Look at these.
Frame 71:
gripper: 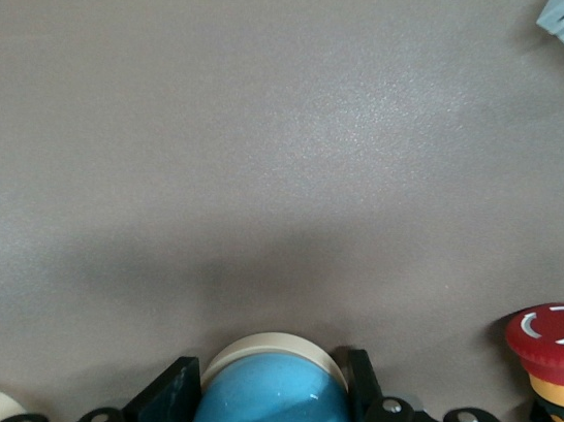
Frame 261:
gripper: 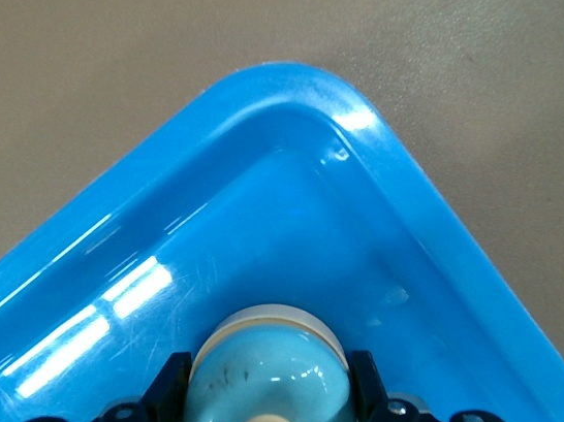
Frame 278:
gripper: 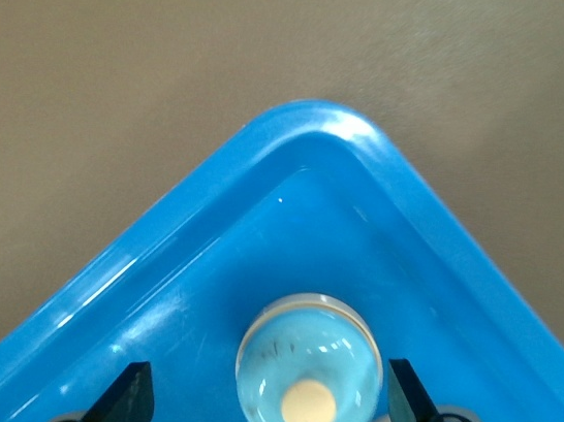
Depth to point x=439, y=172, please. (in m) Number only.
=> 0.182
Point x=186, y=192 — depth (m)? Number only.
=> 0.156
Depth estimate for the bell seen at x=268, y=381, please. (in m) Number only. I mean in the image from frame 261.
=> 0.120
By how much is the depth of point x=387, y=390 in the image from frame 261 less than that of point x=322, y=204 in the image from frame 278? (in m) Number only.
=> 0.029
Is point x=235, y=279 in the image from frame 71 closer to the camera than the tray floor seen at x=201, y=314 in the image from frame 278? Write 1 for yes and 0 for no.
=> 1
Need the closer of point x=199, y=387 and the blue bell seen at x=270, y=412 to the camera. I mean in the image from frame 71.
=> blue bell seen at x=270, y=412
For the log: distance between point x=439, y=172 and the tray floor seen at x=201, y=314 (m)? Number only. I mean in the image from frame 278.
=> 0.129
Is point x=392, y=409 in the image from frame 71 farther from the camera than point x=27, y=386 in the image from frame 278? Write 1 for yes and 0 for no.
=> 0
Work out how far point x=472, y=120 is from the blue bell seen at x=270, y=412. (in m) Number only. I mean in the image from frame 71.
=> 0.125
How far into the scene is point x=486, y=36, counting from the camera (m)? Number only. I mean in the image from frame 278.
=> 0.180
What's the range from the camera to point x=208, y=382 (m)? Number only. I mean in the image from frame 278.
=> 0.189
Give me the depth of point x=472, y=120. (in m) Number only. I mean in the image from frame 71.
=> 0.149
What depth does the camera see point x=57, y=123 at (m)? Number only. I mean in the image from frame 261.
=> 0.162
